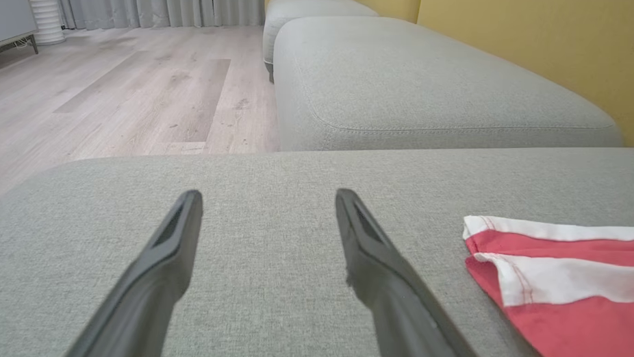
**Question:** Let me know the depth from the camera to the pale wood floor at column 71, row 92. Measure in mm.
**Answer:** 1530 mm

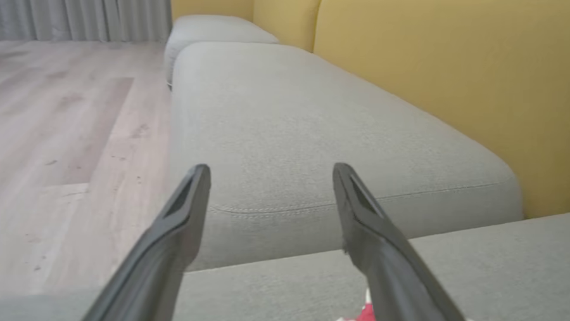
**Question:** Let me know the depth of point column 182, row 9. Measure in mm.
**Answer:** 2440 mm

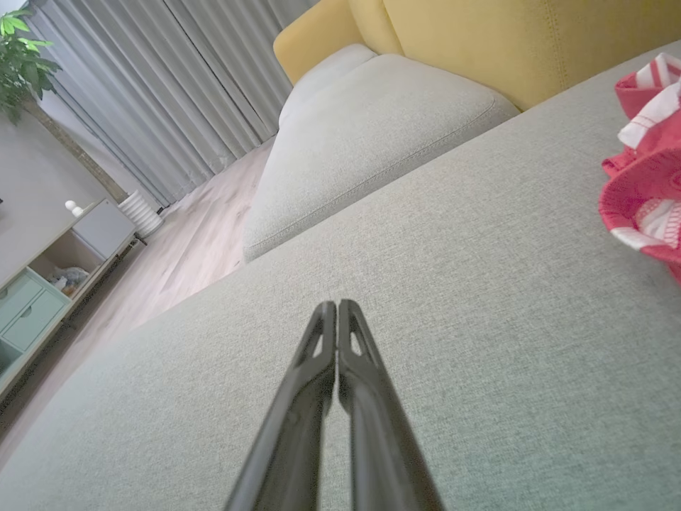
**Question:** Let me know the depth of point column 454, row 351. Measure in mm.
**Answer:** 205 mm

